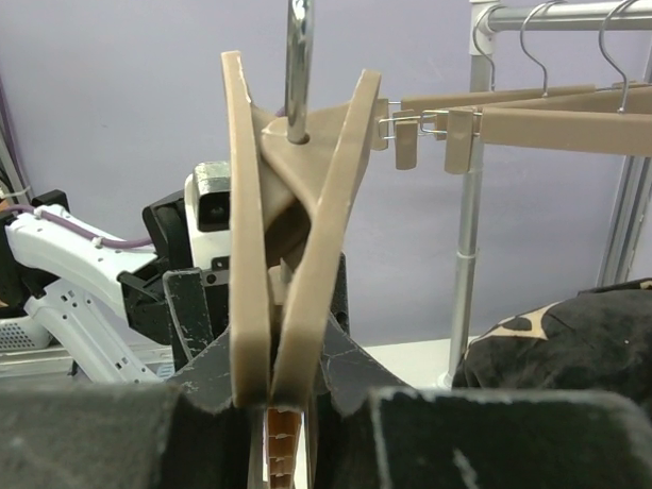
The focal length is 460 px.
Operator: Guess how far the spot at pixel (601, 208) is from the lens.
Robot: 84.6 cm.
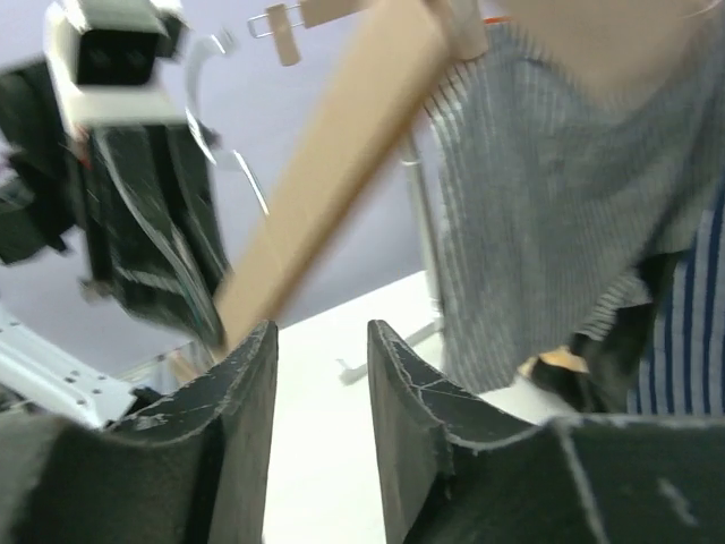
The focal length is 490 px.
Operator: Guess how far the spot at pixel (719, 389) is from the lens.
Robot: 21.8 cm.
